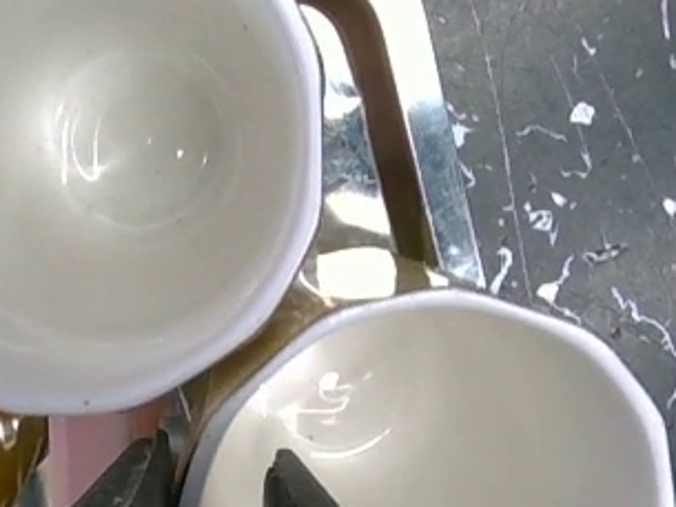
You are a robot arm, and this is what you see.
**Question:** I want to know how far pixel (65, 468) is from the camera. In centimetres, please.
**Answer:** 24 centimetres

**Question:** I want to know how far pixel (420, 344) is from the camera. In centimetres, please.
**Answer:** 20 centimetres

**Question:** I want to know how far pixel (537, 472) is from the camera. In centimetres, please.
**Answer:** 17 centimetres

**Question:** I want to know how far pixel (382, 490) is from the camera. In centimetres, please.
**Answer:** 20 centimetres

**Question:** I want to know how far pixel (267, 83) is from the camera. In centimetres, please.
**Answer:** 14 centimetres

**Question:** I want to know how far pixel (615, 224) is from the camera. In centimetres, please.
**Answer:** 25 centimetres

